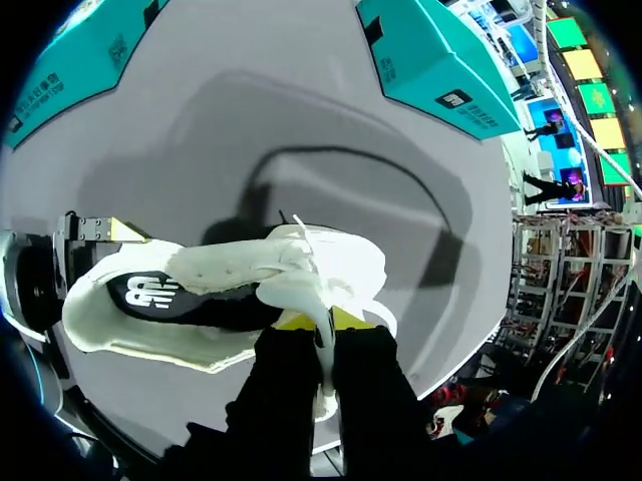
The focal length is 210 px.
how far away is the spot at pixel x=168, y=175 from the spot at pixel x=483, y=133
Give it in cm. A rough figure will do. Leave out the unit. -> 61
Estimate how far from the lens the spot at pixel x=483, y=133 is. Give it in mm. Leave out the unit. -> 376
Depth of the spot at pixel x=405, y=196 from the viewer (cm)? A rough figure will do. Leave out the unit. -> 29
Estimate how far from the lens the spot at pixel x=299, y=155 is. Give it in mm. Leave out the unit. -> 227
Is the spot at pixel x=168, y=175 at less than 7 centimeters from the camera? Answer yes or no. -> no
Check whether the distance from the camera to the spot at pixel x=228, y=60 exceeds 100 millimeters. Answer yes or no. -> yes
